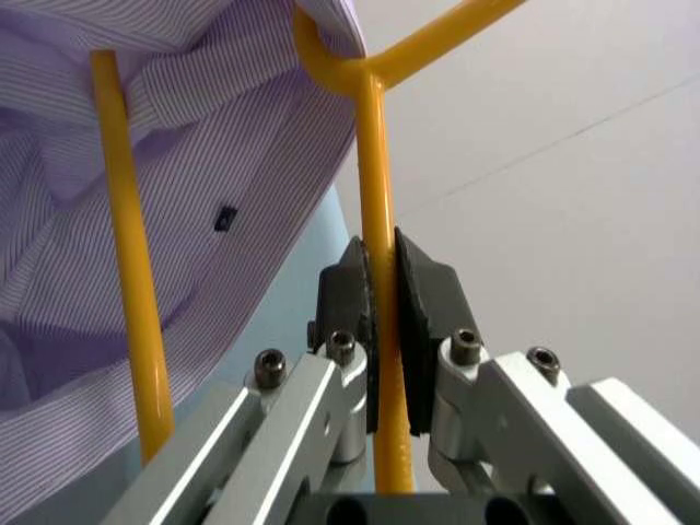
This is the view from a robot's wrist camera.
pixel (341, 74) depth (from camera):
138 millimeters
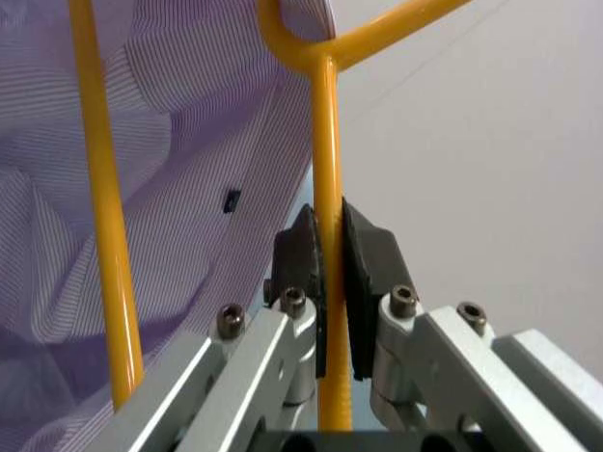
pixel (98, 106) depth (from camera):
137 millimeters
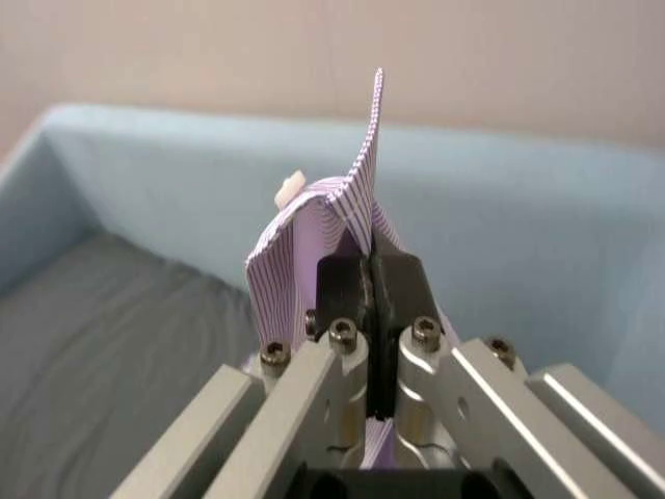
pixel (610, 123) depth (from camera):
548 millimeters
